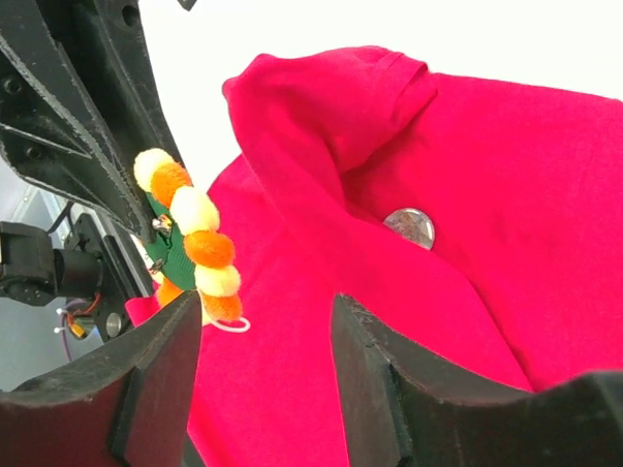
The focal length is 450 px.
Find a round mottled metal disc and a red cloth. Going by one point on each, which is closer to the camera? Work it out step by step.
Round mottled metal disc: at (412, 224), depth: about 35.4 cm
Red cloth: at (558, 181), depth: about 29.7 cm
Depths: 29.7 < 35.4
Closer to the camera: red cloth
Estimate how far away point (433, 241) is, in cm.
34.6
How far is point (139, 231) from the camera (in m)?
0.17
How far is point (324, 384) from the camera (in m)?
0.39
